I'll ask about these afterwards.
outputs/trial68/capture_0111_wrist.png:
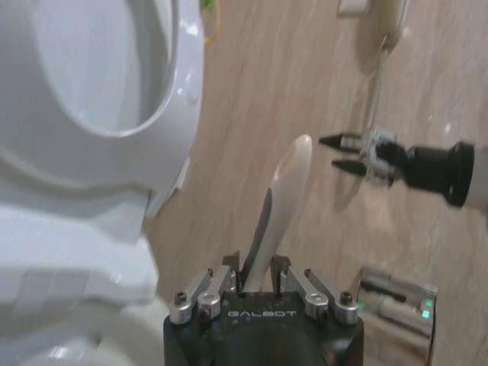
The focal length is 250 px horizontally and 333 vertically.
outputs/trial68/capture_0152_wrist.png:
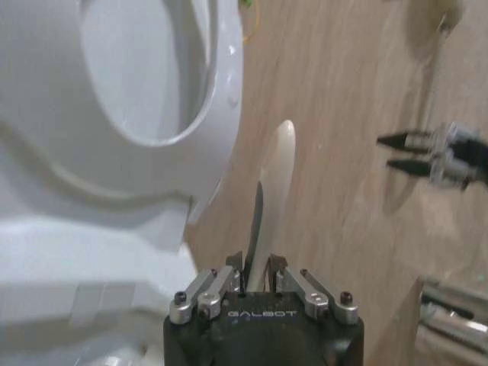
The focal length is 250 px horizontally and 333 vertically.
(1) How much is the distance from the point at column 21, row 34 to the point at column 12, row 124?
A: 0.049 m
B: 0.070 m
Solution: B
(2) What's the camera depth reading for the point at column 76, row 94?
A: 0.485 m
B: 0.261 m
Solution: B
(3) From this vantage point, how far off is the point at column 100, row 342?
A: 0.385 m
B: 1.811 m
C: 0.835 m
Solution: A
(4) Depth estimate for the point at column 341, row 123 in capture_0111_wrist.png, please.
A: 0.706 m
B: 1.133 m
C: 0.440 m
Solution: A
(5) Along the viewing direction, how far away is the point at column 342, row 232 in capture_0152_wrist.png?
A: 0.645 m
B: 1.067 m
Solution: A
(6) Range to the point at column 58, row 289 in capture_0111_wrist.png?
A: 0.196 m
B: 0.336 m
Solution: B
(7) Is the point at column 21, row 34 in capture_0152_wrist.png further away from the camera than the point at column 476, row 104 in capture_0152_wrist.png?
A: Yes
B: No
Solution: B
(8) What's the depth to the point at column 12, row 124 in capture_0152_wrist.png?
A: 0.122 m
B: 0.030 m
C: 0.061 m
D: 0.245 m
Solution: D
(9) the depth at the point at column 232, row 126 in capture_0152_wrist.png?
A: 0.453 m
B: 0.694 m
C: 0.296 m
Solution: A
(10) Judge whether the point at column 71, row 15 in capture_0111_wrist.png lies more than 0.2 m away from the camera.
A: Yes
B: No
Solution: A
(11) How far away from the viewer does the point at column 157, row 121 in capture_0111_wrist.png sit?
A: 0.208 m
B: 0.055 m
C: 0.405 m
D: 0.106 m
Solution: C
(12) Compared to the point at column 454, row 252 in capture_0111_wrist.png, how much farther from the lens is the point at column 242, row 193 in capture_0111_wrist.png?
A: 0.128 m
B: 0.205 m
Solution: B
